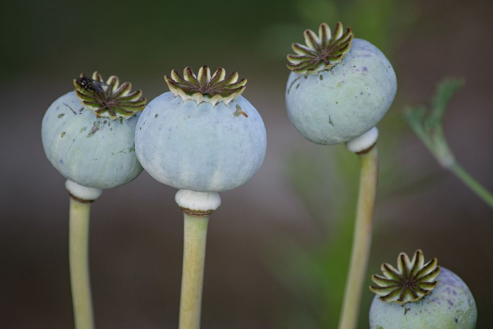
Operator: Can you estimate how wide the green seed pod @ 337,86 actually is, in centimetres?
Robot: My estimate is 3.4 centimetres.
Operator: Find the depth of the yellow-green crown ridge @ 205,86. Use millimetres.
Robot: The depth is 255 millimetres.
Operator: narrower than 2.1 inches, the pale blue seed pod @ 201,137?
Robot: yes
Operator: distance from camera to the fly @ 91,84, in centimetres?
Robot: It's 27.1 centimetres away.
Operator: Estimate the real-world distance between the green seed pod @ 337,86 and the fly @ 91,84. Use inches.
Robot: approx 3.1 inches
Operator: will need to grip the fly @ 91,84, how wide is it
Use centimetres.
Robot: The fly @ 91,84: about 0.3 centimetres.
